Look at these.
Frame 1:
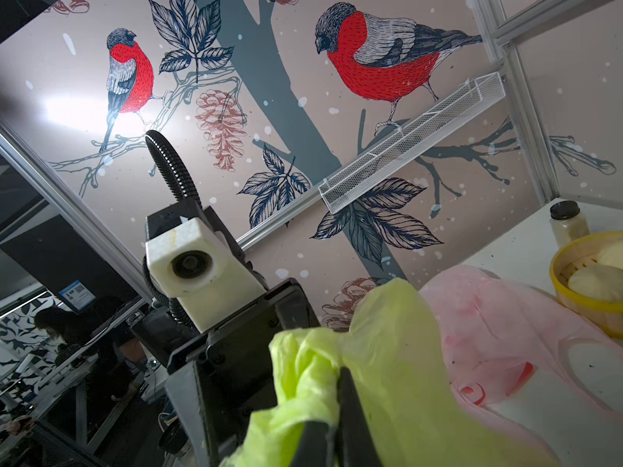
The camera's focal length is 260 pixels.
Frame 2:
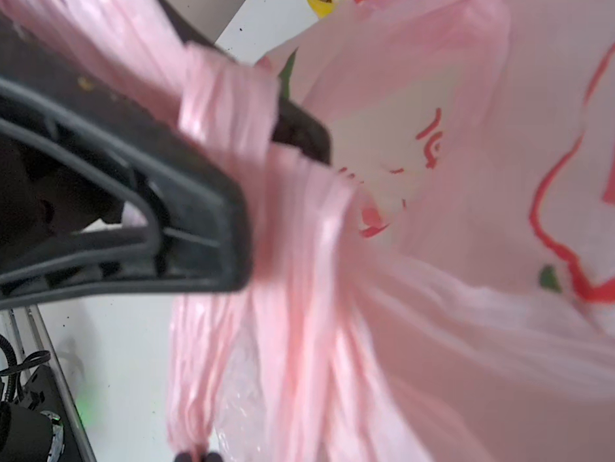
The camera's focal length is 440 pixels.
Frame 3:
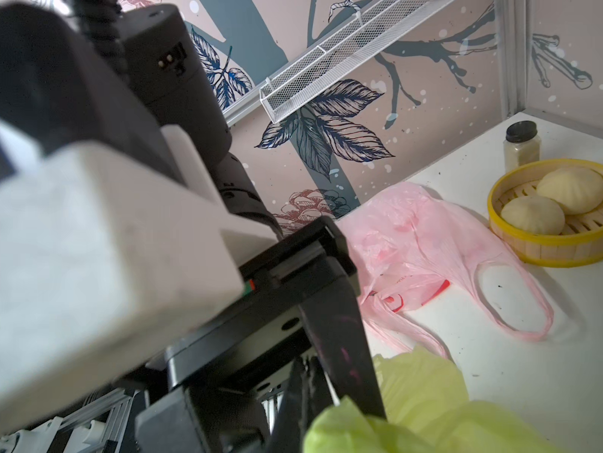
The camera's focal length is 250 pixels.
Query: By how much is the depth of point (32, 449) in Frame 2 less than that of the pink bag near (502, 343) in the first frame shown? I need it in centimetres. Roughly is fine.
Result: 7
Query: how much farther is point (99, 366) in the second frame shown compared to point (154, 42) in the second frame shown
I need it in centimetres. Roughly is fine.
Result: 35
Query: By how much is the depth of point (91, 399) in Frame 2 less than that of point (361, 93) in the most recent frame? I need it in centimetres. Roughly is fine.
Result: 19
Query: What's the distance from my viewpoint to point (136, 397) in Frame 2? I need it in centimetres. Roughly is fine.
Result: 39
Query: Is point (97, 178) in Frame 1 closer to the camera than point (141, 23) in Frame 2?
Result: No.
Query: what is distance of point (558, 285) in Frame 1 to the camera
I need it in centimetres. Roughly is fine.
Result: 41
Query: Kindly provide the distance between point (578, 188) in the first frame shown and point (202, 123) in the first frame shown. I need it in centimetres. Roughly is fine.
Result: 94
